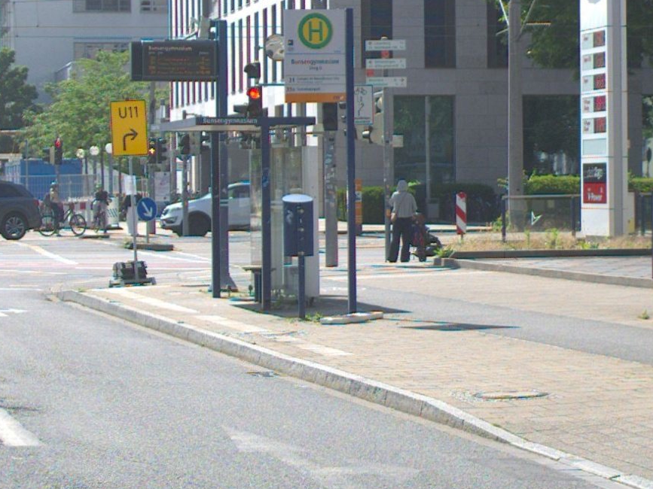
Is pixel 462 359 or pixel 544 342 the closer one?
pixel 462 359

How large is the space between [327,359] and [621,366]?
314 cm

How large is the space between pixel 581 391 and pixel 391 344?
6047 mm

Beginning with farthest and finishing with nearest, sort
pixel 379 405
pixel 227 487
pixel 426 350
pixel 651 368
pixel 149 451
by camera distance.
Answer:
pixel 426 350 > pixel 651 368 > pixel 379 405 > pixel 149 451 > pixel 227 487

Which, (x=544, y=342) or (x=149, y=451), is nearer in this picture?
(x=149, y=451)

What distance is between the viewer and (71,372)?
75.9 ft

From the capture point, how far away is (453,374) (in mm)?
21302

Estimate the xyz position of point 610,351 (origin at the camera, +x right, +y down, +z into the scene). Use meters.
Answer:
(2.53, 0.96, 23.02)

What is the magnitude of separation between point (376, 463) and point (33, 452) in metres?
2.11

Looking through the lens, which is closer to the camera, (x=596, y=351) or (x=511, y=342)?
(x=596, y=351)

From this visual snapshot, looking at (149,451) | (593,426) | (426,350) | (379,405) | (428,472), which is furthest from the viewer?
(426,350)

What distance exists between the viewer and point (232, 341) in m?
27.3

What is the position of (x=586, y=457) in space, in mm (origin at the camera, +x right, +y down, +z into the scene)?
(1567, 1280, 15554)

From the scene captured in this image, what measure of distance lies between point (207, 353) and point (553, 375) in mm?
6277

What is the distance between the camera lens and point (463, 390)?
1965 cm

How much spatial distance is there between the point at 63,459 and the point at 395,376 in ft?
20.4

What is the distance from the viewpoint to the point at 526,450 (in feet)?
52.8

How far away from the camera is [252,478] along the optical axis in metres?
14.2

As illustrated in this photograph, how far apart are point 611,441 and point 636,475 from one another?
166 cm

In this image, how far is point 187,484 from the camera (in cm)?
1391

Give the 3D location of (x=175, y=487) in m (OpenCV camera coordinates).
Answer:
(-0.81, 1.29, 13.83)

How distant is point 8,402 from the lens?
19.4m

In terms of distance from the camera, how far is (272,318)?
30.2 metres
